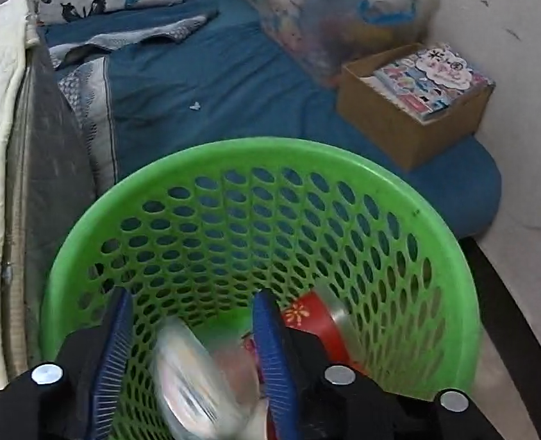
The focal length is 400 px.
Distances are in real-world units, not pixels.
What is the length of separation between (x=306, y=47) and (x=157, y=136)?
38.9 centimetres

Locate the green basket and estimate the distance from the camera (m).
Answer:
(432, 235), 0.260 m

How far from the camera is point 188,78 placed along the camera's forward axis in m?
0.849

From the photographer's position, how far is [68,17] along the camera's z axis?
114.4cm

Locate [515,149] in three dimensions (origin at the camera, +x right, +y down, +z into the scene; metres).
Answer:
(0.515, -0.133, 0.693)

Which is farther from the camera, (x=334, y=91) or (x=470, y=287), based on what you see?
(x=334, y=91)

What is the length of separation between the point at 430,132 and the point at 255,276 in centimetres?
43.4

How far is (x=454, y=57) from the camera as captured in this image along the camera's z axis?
743 mm

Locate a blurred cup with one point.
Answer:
(195,389)

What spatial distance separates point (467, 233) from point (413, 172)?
0.187m

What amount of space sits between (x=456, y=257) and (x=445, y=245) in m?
0.012

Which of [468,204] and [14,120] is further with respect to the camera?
[468,204]

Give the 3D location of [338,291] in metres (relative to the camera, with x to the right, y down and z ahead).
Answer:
(0.068, 0.070, 0.382)

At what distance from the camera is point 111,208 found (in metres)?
0.260

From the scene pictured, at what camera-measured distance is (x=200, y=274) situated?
381 millimetres

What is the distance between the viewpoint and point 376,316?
0.339 meters

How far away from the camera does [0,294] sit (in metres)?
0.177

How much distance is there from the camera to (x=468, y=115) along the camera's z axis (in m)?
0.703

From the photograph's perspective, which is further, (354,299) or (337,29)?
(337,29)
